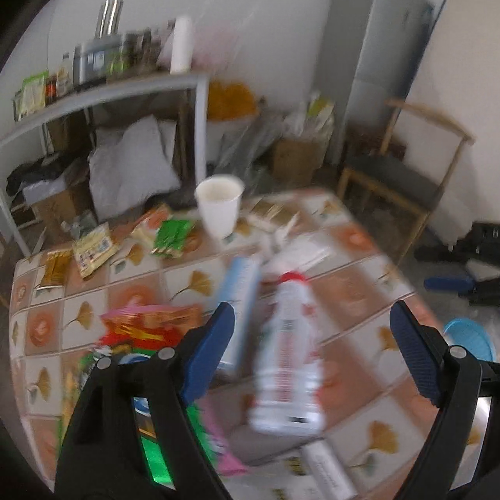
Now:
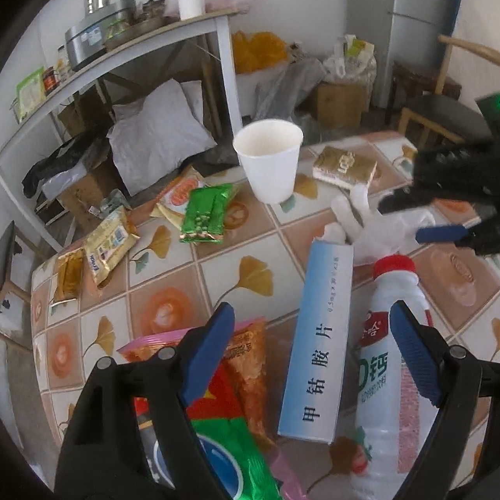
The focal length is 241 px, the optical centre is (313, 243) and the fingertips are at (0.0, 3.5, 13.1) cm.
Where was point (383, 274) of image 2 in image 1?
[281, 283]
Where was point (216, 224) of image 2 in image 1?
[177, 246]
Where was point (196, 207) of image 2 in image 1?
[165, 233]
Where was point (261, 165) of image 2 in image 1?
[212, 209]
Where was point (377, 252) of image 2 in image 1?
[281, 271]
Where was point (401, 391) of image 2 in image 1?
[279, 346]
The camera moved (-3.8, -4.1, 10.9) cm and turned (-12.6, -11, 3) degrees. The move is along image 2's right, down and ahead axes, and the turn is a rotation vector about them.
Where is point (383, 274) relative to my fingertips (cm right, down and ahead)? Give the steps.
In image 1: (281, 283)
Lens distortion: small
Corrected for the turn = (281, 283) rotated by (12.6, 11, -3) degrees = (328, 230)
Shift in x = 328 − 383 = -55 px
Pixels from centre = 328 − 313 = 15 px
Depth = (focal length × move right − pixels from centre × move ahead) ÷ shift = (241 × (-3.8) − 15 × 10.9) ÷ (-55) = (-915.8 − 163.5) ÷ (-55) = -1079.3 ÷ (-55) = 19.6 cm
Right of the camera ≈ 5.9 cm
Down from the camera ≈ 2.6 cm
Offset = (right, down, depth) − fingertips = (5.9, 2.6, 19.6) − (0.0, 3.5, 13.1) = (5.9, -0.9, 6.5) cm
Between the fingers? no
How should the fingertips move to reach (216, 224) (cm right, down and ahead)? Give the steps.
In image 1: (177, 246)
Lens distortion: too large to triangulate
Depth ≈ 23.5 cm
Right of the camera ≈ -10.0 cm
Down from the camera ≈ -2.1 cm
Offset = (right, down, depth) − fingertips = (-10.0, -2.1, 23.5) − (0.0, 3.5, 13.1) = (-10.0, -5.6, 10.4) cm
Between the fingers? no
